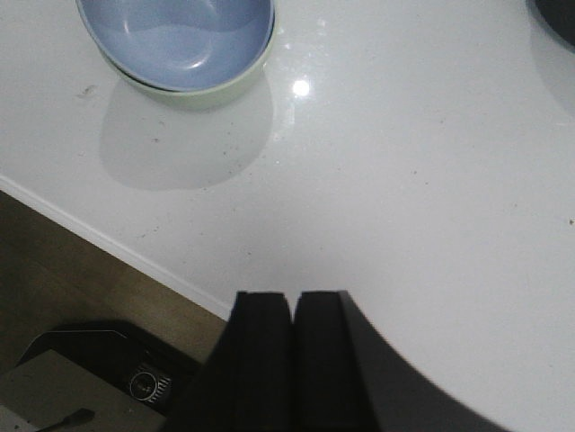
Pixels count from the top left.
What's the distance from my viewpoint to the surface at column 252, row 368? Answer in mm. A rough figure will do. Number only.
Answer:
83
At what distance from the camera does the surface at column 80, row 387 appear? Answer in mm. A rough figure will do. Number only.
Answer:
790
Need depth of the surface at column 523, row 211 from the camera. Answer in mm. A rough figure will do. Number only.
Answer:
348
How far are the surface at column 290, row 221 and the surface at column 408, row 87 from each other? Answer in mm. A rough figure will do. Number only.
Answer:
157
